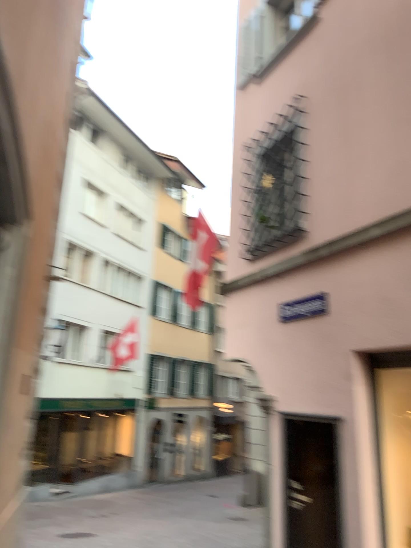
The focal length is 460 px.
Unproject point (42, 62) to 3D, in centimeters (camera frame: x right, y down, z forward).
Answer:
(-97, -125, 271)

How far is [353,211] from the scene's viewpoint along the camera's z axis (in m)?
4.18

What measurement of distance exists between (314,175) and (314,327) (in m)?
1.58

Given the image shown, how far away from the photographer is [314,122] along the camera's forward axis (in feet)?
16.2

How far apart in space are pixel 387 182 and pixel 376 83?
999mm

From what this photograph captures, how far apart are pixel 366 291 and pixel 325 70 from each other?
254 cm

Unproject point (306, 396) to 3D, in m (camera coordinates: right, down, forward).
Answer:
(0.97, 1.20, 4.45)

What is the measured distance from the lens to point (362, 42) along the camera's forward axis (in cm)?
443

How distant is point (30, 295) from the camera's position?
3.11m

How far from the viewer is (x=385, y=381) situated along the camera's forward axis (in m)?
3.94

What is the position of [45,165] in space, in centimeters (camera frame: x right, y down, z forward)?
(-106, -71, 301)

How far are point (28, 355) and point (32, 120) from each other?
1.66 m

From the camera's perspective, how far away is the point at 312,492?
13.6 feet

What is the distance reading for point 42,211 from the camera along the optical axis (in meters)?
3.08

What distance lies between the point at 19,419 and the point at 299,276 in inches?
117

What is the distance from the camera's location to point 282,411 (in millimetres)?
4695

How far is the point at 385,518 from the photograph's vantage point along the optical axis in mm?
3811

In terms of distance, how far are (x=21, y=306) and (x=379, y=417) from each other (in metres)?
3.06
